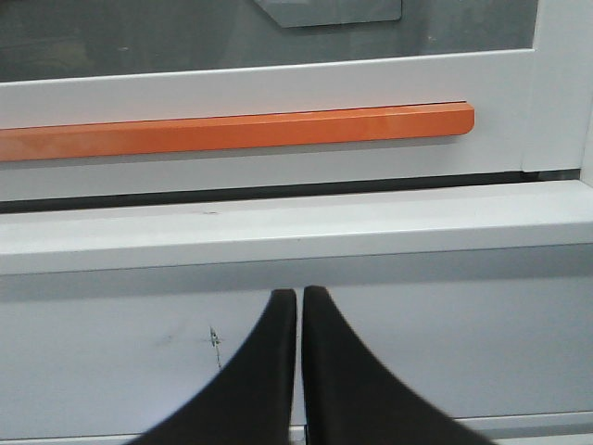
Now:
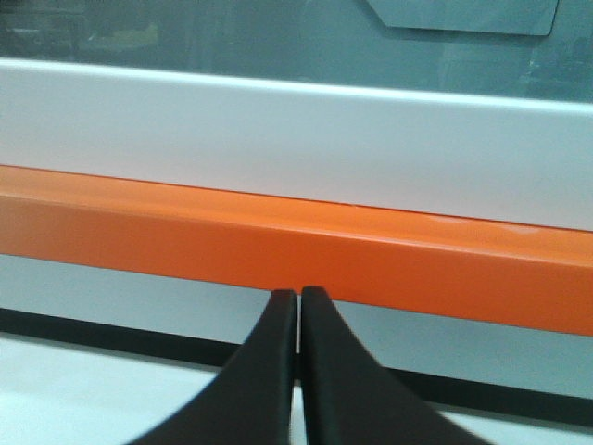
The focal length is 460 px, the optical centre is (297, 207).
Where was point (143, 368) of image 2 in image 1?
[142, 206]
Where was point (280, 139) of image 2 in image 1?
[187, 85]
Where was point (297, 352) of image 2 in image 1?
on the gripper
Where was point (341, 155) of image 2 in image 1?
[213, 88]
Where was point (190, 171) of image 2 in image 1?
[151, 105]
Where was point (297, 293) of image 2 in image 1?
on the gripper
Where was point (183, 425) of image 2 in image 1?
on the gripper
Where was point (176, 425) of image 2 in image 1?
on the gripper
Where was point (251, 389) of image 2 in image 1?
on the gripper
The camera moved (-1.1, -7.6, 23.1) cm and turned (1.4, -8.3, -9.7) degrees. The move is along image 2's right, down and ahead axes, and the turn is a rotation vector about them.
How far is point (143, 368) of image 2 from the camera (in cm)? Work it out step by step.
Same point in image 1: (142, 206)
Lens distortion: small
Without the rotation = (142, 206) rotated by (-1.4, 8.3, 9.7) degrees = (214, 197)
Shift in y = 197 − 368 = -171 px
Pixels from centre = 197 − 207 = -10 px
Depth = (focal length × move down − pixels from centre × move ahead) ÷ shift = (460 × (-7.6) − (-10) × 23.1) ÷ (-171) = (-3496 − (-231)) ÷ (-171) = -3265 ÷ (-171) = 19.1 cm
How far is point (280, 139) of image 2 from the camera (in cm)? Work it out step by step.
Same point in image 1: (187, 85)
Lens distortion: small
Without the rotation = (187, 85) rotated by (-1.4, 8.3, 9.7) degrees = (276, 89)
Shift in y = 89 − 139 = -50 px
Pixels from centre = 89 − 207 = -118 px
Depth = (focal length × move down − pixels from centre × move ahead) ÷ shift = (460 × (-7.6) − (-118) × 23.1) ÷ (-50) = (-3496 − (-2725.8)) ÷ (-50) = -770.2 ÷ (-50) = 15.4 cm
